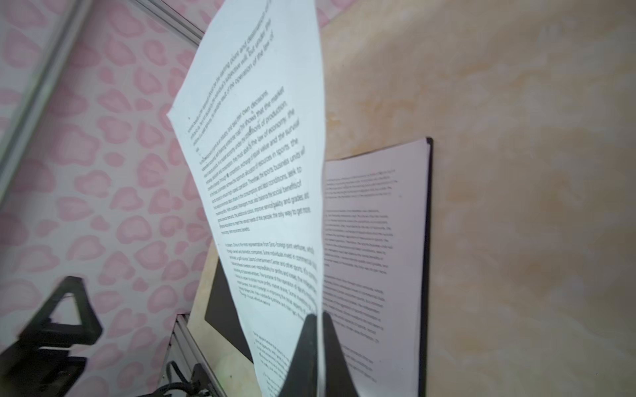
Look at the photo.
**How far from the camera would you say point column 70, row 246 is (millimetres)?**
502 mm.

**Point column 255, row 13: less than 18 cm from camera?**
yes

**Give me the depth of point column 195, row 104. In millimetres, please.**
Approximately 157 mm.

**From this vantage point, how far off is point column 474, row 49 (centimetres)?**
It's 23.9 cm away.

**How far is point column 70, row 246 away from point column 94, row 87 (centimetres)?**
Straight line: 34.7 cm.

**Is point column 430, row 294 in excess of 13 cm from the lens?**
yes

